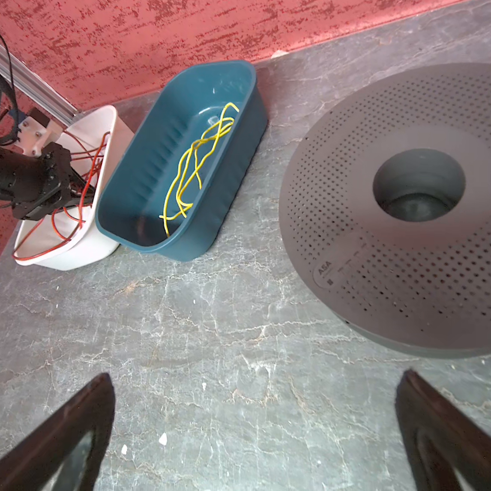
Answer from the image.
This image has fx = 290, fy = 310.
[request] Which vertical edge of the picture, left or right, is furthest from the dark perforated disc at (x=467, y=266)?
A: right
B: left
[reply] B
[request] To bring the dark perforated disc at (x=467, y=266) to the middle of the view, should the viewport pan right or left?
A: right
B: left
[reply] A
